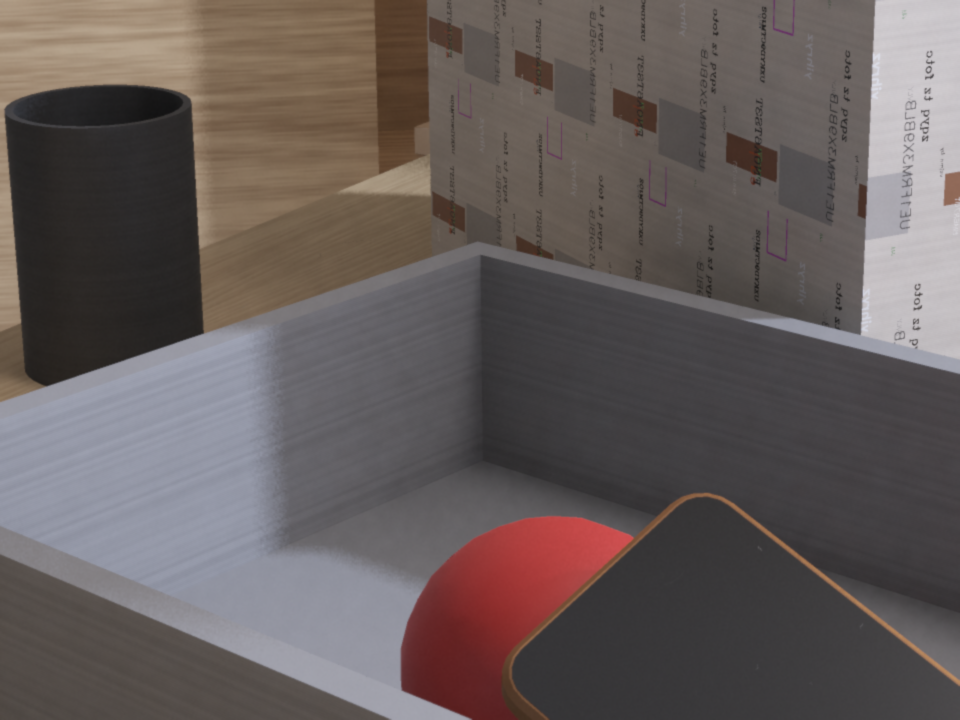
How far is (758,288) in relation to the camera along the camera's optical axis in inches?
30.36

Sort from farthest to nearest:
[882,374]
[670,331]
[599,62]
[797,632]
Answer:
[599,62], [670,331], [882,374], [797,632]

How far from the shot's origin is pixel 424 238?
1067mm

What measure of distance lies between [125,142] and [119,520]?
0.680 feet

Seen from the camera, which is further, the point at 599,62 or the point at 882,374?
the point at 599,62

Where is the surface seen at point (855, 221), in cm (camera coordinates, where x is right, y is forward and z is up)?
(11.1, 71.8, 4.1)

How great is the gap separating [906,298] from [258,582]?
212mm

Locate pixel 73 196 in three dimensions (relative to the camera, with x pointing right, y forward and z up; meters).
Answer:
(-0.144, 0.862, 0.058)

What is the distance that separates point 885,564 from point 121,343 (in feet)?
1.01

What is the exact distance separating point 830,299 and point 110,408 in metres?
0.22

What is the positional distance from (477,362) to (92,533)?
0.16 metres

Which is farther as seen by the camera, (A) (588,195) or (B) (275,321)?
(A) (588,195)

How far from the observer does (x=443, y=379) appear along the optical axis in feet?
2.58

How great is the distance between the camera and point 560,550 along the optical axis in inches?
22.08

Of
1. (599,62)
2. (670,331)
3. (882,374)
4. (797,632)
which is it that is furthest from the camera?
(599,62)

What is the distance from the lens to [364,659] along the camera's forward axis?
2.209 feet

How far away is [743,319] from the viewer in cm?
72.2

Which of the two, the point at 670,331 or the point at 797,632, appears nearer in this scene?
the point at 797,632

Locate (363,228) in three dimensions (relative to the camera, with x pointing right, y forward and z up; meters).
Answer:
(-0.052, 1.082, 0.059)

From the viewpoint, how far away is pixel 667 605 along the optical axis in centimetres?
53.2

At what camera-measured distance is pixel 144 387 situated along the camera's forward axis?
0.69 metres

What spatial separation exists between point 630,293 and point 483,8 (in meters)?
0.20

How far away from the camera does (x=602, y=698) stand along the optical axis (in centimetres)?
51.8
